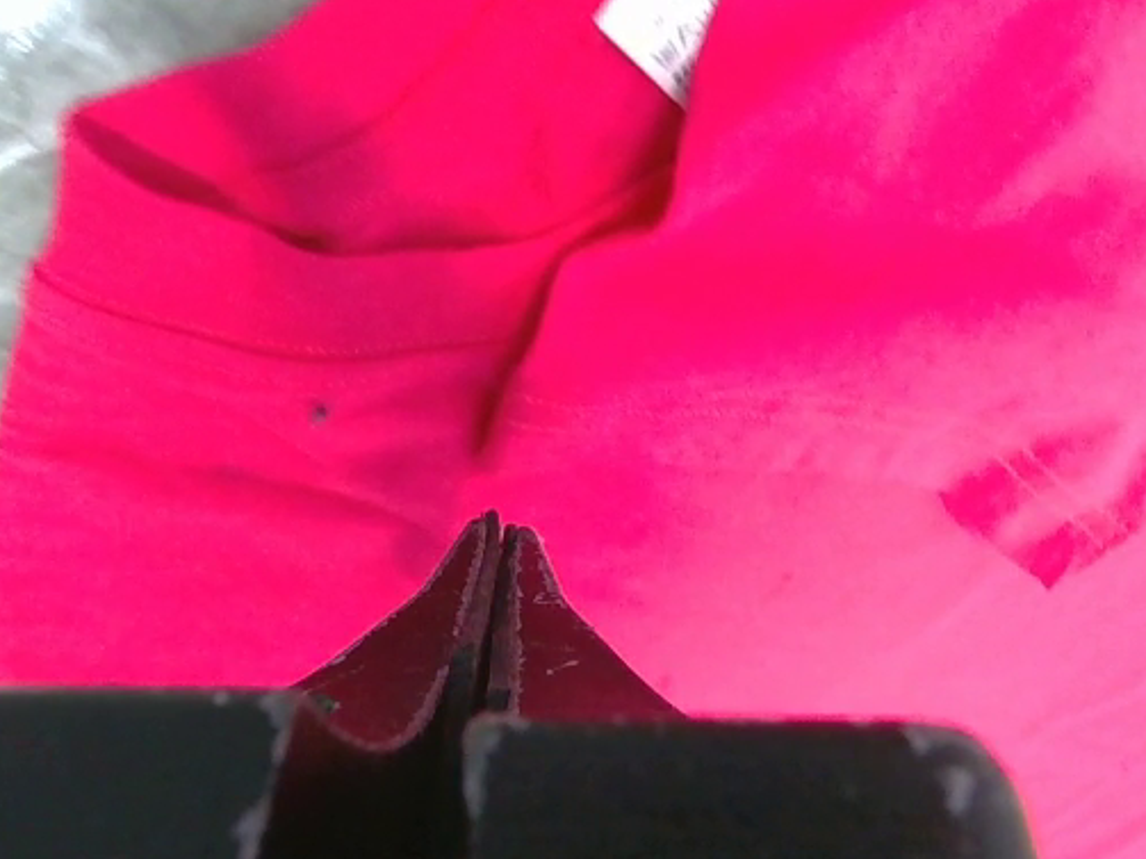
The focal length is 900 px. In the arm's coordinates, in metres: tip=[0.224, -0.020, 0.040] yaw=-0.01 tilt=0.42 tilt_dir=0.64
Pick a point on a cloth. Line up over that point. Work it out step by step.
Cloth: pixel (855, 361)
Going straight down, the gripper lands at: (461, 444)
Gap right in the image: about 0.079 m
Gap up in the image: about 0.010 m
Image right, in the arm's axes = (cos(yaw), sin(yaw)) = (cos(-0.01), sin(-0.01)) = (1.000, -0.010)
Image up, in the arm's axes = (-sin(yaw), cos(yaw)) = (0.010, 1.000)
Move = gap right * image right + gap up * image up = 0.079 * (1.000, -0.010) + 0.010 * (0.010, 1.000) = (0.079, 0.009) m
Target = tip + move = (0.224, -0.020) + (0.079, 0.009) = (0.303, -0.011) m
Length of the move = sqrt(0.079^2 + 0.009^2) = 0.080 m
Lined up before the move (within 0.02 m)? 0.080 >= 0.02, so no
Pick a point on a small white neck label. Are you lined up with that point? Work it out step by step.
Small white neck label: pixel (659, 10)
Going straight down, the gripper lands at: (461, 444)
Gap right in the image: about 0.033 m
Gap up in the image: about 0.075 m
Image right, in the arm's axes = (cos(yaw), sin(yaw)) = (cos(-0.01), sin(-0.01)) = (1.000, -0.010)
Image up, in the arm's axes = (-sin(yaw), cos(yaw)) = (0.010, 1.000)
Move = gap right * image right + gap up * image up = 0.033 * (1.000, -0.010) + 0.075 * (0.010, 1.000) = (0.034, 0.075) m
Target = tip + move = (0.224, -0.020) + (0.034, 0.075) = (0.258, 0.055) m
Length of the move = sqrt(0.034^2 + 0.075^2) = 0.082 m
Lined up (within 0.02 m)? 0.082 >= 0.02, so no
